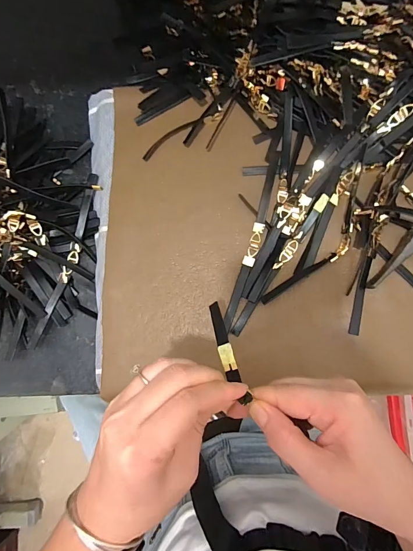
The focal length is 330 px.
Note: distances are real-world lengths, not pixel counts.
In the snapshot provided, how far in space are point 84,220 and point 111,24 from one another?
10.61 inches

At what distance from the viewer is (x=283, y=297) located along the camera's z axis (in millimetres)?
361

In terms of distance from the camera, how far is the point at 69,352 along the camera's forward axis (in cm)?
39.3

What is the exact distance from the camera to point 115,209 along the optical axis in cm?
38.7

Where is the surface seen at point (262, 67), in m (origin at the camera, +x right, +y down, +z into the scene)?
(0.065, -0.240, 0.383)

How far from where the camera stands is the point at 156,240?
1.242 feet

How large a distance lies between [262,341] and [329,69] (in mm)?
304

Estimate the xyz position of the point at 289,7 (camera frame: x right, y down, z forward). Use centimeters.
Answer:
(9.3, -30.0, 37.3)

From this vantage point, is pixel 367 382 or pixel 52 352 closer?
pixel 367 382

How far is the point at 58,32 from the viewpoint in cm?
44.2

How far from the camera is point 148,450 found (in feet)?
0.60

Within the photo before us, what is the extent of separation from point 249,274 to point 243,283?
0.01 m

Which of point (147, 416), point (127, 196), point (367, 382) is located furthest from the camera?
point (127, 196)

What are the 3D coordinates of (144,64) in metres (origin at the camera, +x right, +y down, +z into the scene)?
(-0.081, -0.275, 0.433)

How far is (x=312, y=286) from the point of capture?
0.36 m

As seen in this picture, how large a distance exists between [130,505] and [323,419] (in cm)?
12.8

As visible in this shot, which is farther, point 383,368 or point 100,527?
point 383,368

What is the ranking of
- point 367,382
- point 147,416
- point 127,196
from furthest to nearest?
point 127,196
point 367,382
point 147,416

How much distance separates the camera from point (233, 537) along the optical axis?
322 mm

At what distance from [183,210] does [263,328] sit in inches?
6.38

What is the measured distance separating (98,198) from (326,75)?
29.2 cm

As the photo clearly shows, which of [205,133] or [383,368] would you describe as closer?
[383,368]

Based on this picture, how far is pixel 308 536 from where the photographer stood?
0.33 metres
